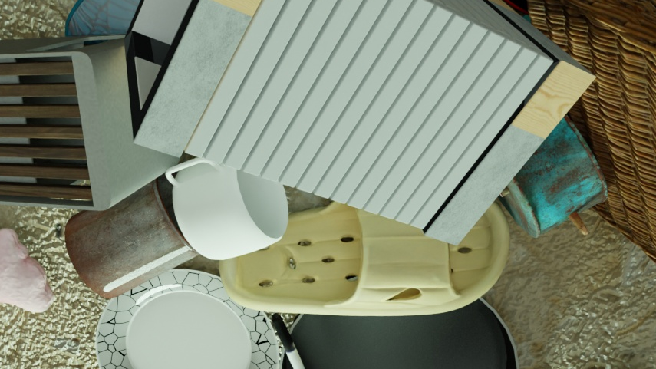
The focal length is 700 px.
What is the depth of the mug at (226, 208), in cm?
60.5
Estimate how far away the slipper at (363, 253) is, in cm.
61.7
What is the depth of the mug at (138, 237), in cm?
65.3
